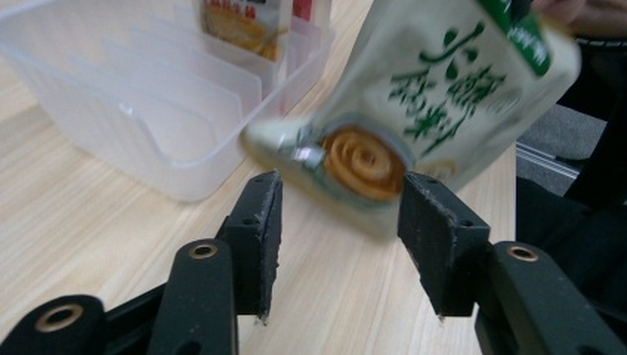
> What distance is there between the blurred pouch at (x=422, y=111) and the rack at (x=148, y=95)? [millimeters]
About 169 millimeters.
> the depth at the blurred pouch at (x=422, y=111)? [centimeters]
About 16.9 centimeters.
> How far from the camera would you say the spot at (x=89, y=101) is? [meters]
About 0.170 meters.
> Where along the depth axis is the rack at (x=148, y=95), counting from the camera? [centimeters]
About 20.6 centimeters.
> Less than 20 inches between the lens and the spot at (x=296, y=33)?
Yes.
